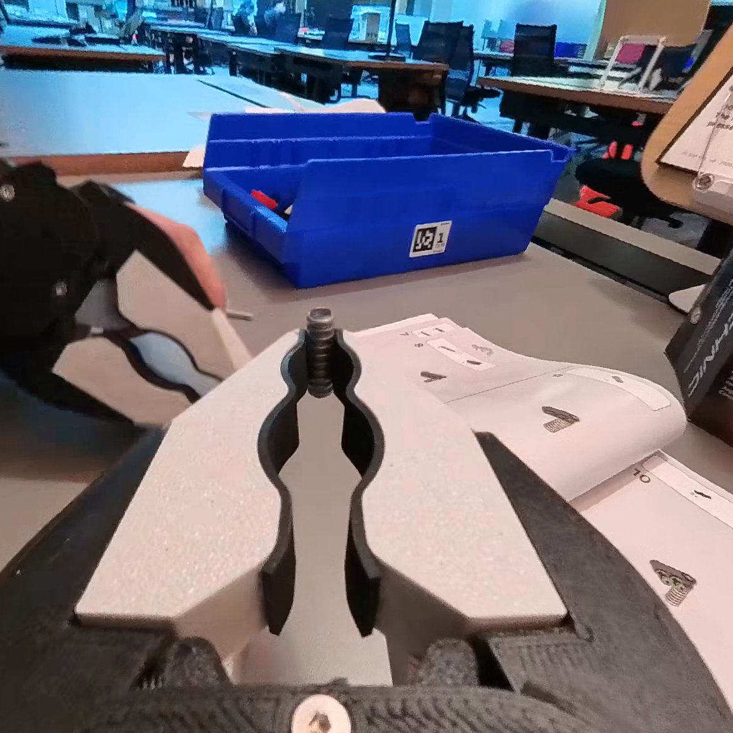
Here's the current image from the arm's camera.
**0.1 m — is the open instruction booklet near (564, 402) closer than that to the camera?
1) No
2) Yes**
1

**Guess how far pixel (260, 210) is from the lens.
1) 0.747 m
2) 0.405 m
3) 1.377 m
4) 0.220 m**
2

**What is the depth value of the blue bin near (369, 195)?
1) 0.394 m
2) 0.107 m
3) 0.754 m
4) 0.206 m**
1

**From where this photo was taken, how far away is pixel (406, 115)?
1) 0.606 m
2) 0.363 m**
1

**Of pixel (656, 203) and pixel (392, 594), which has the smaller depth?
1) pixel (656, 203)
2) pixel (392, 594)**
2

**Where along the depth axis is pixel (378, 642), counting from the camera?
1) 0.178 m
2) 0.125 m**
1

